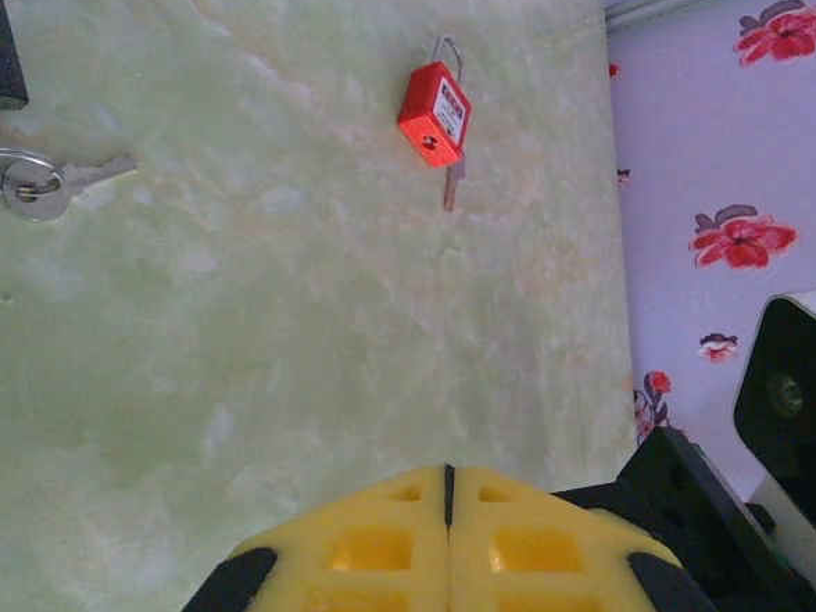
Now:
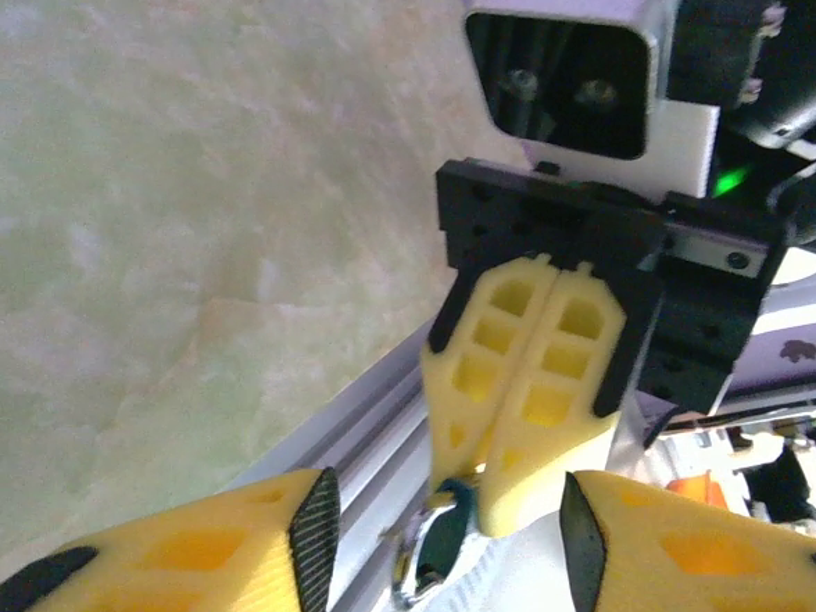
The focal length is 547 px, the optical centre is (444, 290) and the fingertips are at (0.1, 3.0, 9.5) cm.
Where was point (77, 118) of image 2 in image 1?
[279, 297]
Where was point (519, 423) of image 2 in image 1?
out of view
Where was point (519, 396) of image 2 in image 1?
out of view
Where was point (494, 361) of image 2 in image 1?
out of view
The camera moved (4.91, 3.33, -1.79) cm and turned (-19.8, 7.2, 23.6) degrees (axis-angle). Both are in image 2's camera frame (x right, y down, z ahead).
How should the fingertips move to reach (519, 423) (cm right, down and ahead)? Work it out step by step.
Match in image 1: out of view, so can't triangulate
Depth ≈ 12.6 cm
Right of the camera = (x − centre x) × depth / focal length = (519 − 444) × 12.6 / 547 = 1.7 cm
Down from the camera = (y − centre y) × depth / focal length = (423 − 290) × 12.6 / 547 = 3.1 cm
Offset = (right, down, depth) − fingertips = (1.7, 3.1, 12.6) − (0.1, 3.0, 9.5) = (1.6, 0.1, 3.1) cm
Between the fingers? no
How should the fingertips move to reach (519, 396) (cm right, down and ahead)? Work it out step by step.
Match in image 1: out of view, so can't triangulate
Depth ≈ 13.0 cm
Right of the camera = (x − centre x) × depth / focal length = (519 − 444) × 13.0 / 547 = 1.8 cm
Down from the camera = (y − centre y) × depth / focal length = (396 − 290) × 13.0 / 547 = 2.5 cm
Offset = (right, down, depth) − fingertips = (1.8, 2.5, 13.0) − (0.1, 3.0, 9.5) = (1.7, -0.5, 3.5) cm
Between the fingers? no
